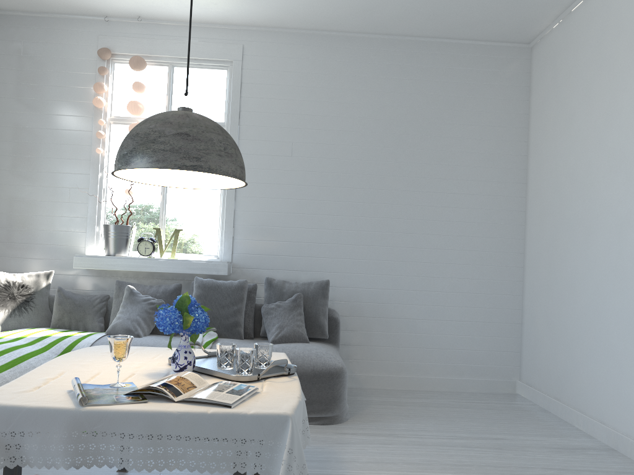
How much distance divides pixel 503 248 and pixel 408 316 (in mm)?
1232

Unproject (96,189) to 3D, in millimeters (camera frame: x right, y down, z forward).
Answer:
(-2244, -591, 5597)

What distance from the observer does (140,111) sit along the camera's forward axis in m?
5.49

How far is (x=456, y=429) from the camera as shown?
4.28 metres

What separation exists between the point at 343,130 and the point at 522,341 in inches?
113

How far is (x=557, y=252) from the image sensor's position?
503cm

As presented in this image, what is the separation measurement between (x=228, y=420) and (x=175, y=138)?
1.14 metres

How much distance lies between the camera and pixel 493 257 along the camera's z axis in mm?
5759

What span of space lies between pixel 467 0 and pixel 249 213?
2868 mm

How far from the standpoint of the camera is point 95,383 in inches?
87.3

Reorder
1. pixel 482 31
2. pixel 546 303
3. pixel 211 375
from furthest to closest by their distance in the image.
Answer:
pixel 482 31, pixel 546 303, pixel 211 375

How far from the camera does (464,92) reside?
580 cm

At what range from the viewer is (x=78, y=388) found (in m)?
1.95

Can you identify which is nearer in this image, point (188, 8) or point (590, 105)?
point (590, 105)

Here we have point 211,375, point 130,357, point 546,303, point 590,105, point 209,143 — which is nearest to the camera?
point 209,143

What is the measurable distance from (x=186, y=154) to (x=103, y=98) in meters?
3.95

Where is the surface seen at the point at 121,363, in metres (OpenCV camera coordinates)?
(-0.94, 0.56, 2.64)

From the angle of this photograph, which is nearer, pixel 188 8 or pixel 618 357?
pixel 618 357

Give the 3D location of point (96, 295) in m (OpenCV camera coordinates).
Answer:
(-2.10, 0.46, 5.22)

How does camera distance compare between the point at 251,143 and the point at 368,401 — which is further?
the point at 251,143

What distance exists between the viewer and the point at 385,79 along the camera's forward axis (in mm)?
5767

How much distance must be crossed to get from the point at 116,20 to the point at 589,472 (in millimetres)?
5775

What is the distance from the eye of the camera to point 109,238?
5.35m
